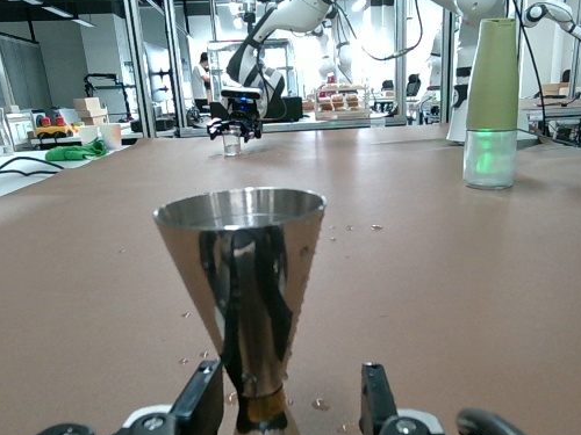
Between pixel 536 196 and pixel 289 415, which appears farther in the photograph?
pixel 536 196

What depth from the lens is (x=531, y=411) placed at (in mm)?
198

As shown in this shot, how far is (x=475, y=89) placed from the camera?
629 millimetres

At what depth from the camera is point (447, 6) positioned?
1.040m

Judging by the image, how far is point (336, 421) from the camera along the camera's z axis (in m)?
0.204

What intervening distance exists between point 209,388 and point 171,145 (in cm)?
142.6

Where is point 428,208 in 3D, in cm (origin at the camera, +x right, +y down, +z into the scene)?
(17.4, -1.2, 55.9)

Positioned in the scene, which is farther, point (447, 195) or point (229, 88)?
point (229, 88)

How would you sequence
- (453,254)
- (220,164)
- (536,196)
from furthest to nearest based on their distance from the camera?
(220,164) > (536,196) > (453,254)

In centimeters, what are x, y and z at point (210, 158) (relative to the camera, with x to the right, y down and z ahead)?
(-19.9, -14.9, 115.2)

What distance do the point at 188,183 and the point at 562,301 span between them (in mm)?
655

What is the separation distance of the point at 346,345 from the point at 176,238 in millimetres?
178

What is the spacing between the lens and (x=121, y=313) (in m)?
0.329

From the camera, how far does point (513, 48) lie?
59.7 cm

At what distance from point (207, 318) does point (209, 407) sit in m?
0.043

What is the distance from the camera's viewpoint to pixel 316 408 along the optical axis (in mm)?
213

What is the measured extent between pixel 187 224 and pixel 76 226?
50.2 cm

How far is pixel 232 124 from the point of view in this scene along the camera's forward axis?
116.0 cm

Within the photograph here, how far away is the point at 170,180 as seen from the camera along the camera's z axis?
863 millimetres

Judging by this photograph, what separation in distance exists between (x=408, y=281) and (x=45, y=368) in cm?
25.1

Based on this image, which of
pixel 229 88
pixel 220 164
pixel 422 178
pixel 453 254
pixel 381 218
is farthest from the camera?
pixel 229 88

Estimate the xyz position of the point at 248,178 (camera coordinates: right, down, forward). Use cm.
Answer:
(-7.7, -7.3, 84.3)

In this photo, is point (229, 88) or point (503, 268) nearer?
point (503, 268)
